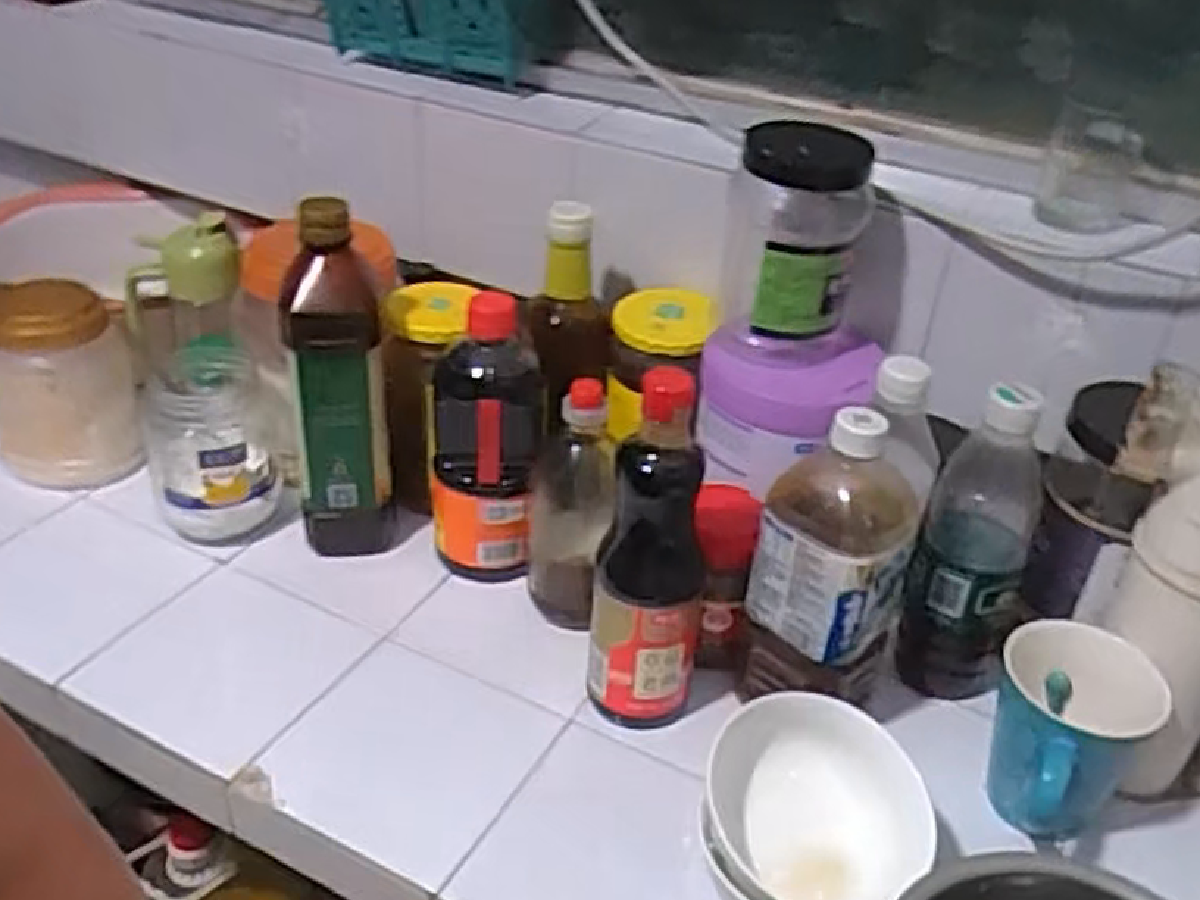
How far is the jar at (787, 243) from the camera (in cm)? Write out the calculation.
Opposite edges: (812, 122), (781, 338)
Actual size ~ 14.6 cm
Apparent size = sqrt((812 - 781)**2 + (338 - 122)**2) = 218 px
Focal length ~ 1070 px
Depth = focal length * actual size / apparent size = 1070 * 14.6 / 218 = 71.7 cm
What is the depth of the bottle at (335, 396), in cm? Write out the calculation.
Opposite edges: (324, 194), (344, 556)
Actual size ~ 25.9 cm
Apparent size = sqrt((344 - 324)**2 + (556 - 194)**2) = 363 px
Depth = focal length * actual size / apparent size = 1070 * 25.9 / 363 = 76.3 cm
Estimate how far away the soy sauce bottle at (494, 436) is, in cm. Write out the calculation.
Opposite edges: (490, 290), (483, 580)
Actual size ~ 20.9 cm
Apparent size = sqrt((490 - 483)**2 + (580 - 290)**2) = 290 px
Depth = focal length * actual size / apparent size = 1070 * 20.9 / 290 = 77.1 cm
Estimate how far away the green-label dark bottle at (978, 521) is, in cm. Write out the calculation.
Opposite edges: (1016, 384), (936, 698)
Actual size ~ 21.1 cm
Apparent size = sqrt((1016 - 936)**2 + (698 - 384)**2) = 324 px
Depth = focal length * actual size / apparent size = 1070 * 21.1 / 324 = 69.7 cm
